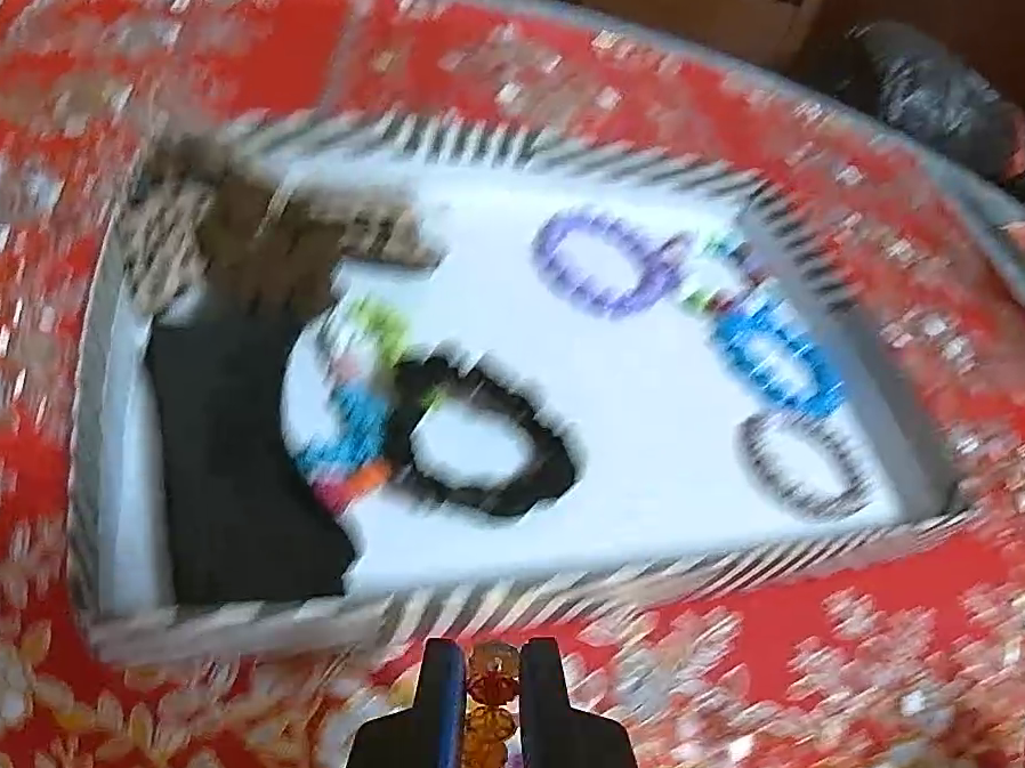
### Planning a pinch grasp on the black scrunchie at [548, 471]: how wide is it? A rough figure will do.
~0.07m

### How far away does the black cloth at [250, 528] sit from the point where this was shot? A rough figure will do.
~0.17m

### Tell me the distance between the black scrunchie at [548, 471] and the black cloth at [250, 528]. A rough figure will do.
~0.10m

